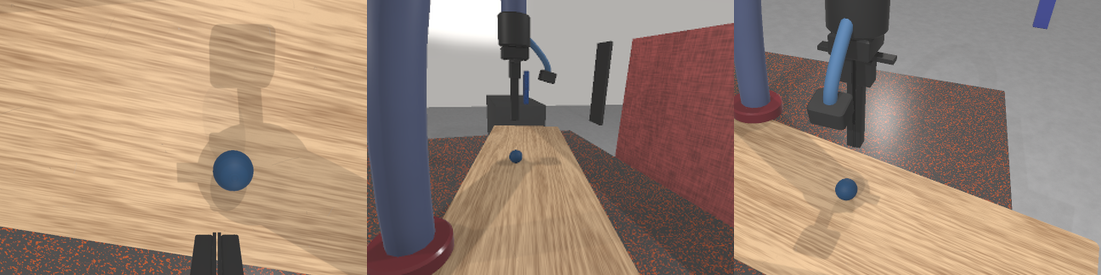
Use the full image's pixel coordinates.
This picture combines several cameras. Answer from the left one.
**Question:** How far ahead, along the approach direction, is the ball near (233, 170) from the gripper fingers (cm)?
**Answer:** 7.1 centimeters from the fingertips.

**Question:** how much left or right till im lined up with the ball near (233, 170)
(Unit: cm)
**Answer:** 1.2 centimeters to the right, approximately.

